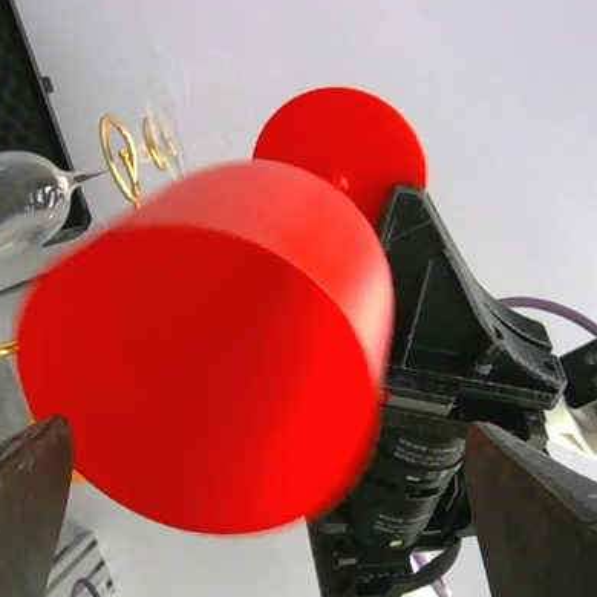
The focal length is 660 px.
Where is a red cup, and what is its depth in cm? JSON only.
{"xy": [204, 329], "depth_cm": 13.0}
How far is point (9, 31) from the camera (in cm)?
71.3
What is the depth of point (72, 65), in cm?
82.8
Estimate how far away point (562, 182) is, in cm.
78.4
